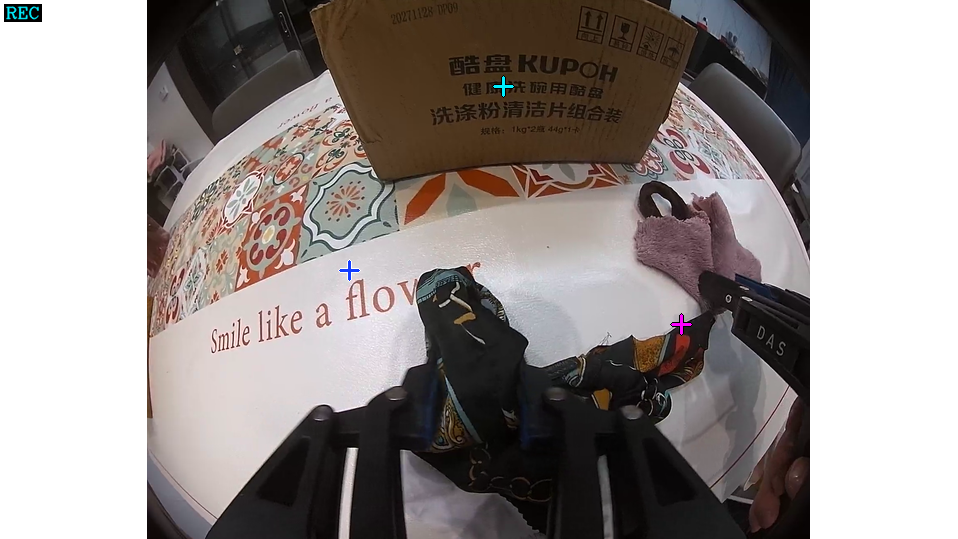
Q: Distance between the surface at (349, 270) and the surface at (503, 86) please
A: 6.1 inches
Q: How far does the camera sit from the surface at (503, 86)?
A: 4.7 inches
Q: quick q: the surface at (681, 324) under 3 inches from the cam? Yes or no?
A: no
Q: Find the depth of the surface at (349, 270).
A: 6.4 inches
